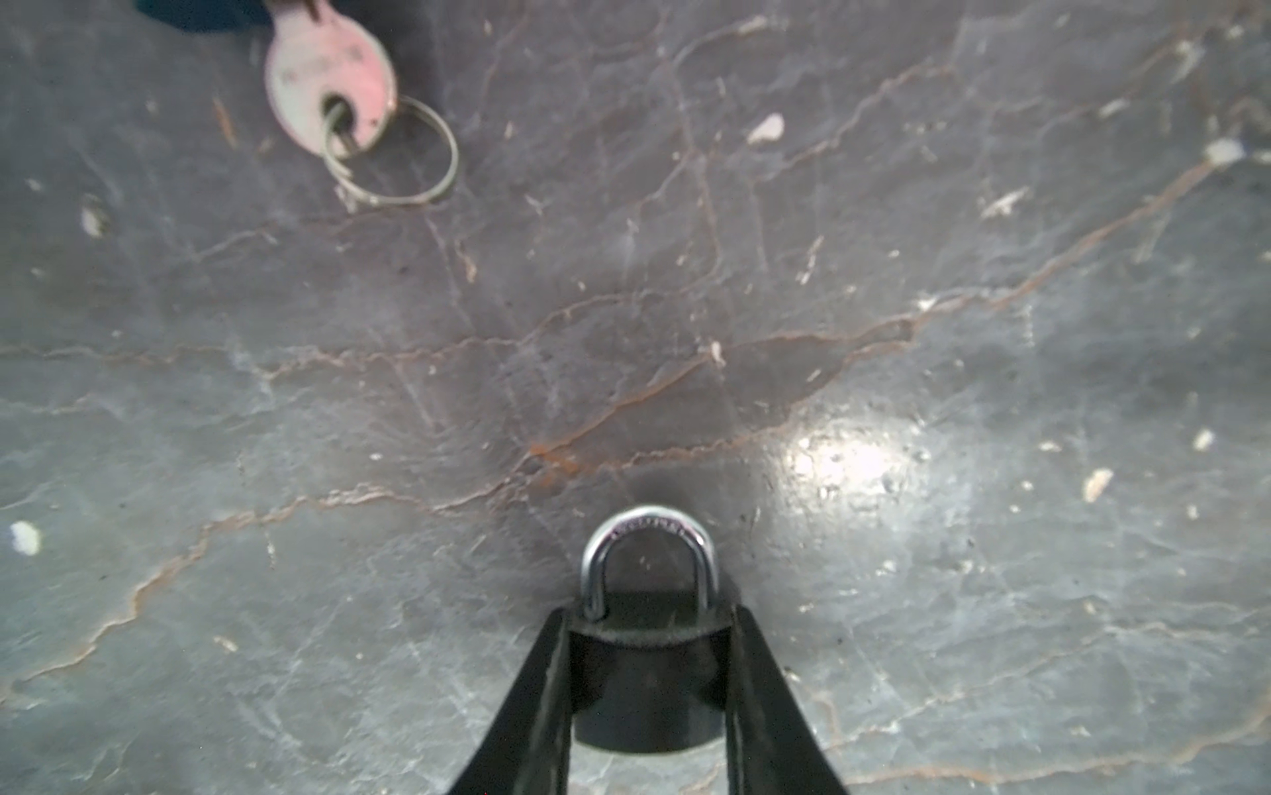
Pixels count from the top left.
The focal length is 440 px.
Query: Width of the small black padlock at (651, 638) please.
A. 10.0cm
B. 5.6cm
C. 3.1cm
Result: C. 3.1cm
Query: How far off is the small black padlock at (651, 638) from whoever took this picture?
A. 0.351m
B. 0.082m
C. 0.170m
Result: B. 0.082m
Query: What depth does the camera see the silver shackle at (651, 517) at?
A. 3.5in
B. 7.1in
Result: A. 3.5in
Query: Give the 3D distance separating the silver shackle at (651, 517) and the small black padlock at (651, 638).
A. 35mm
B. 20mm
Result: B. 20mm
